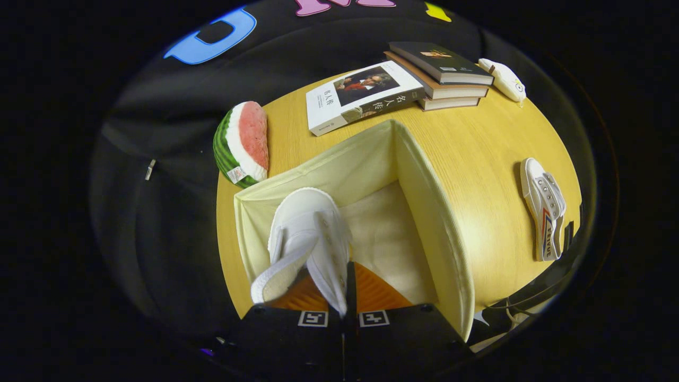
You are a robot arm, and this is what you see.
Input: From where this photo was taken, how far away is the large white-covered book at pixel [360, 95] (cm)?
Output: 30.6 centimeters from the camera.
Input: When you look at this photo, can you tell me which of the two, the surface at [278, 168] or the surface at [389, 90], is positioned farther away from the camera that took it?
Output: That's the surface at [278, 168].
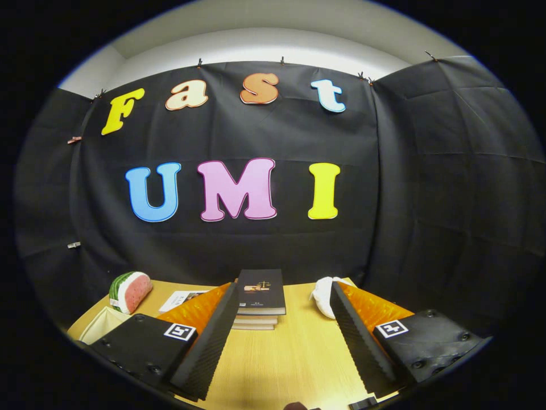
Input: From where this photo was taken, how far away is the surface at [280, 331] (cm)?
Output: 44.4 centimeters from the camera.
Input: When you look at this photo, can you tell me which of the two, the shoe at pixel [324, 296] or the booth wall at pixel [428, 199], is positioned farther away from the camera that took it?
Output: That's the booth wall.
